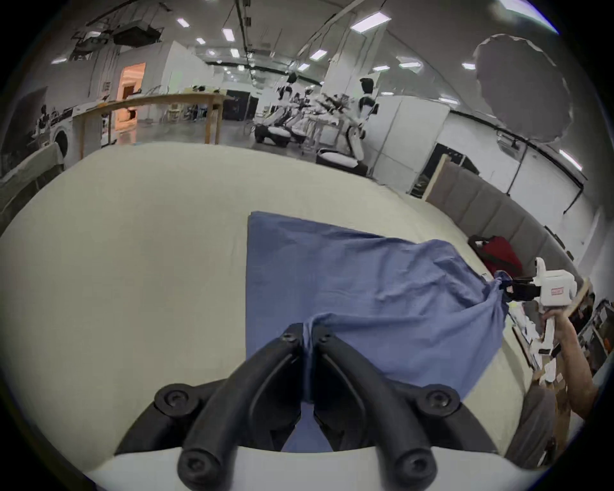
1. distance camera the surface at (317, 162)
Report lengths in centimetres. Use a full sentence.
The range from the camera to the surface at (317, 162) is 234.9 cm.
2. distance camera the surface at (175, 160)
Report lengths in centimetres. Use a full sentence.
The range from the camera to the surface at (175, 160) is 43.3 cm.
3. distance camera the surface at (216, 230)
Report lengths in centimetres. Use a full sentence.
The range from the camera to the surface at (216, 230) is 24.8 cm.
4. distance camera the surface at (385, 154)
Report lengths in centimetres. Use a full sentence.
The range from the camera to the surface at (385, 154) is 279.5 cm.
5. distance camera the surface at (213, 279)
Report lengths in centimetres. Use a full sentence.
The range from the camera to the surface at (213, 279) is 18.4 cm.
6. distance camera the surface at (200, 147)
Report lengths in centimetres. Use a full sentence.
The range from the camera to the surface at (200, 147) is 60.9 cm.
